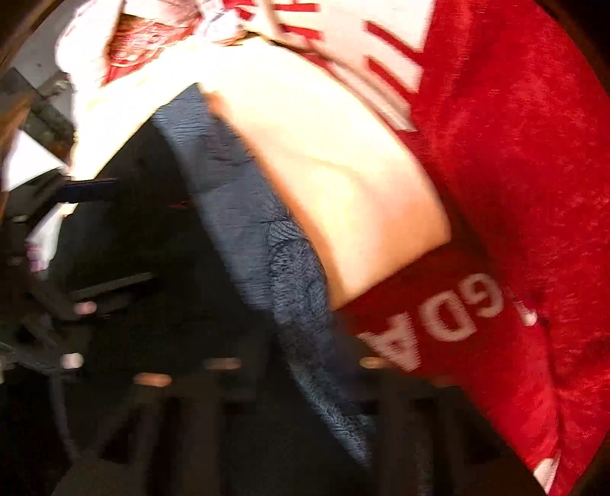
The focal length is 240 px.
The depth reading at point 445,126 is 11 centimetres.
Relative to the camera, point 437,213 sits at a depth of 12 centimetres.
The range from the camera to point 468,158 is 10 centimetres.
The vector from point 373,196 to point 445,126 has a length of 7 centimetres.
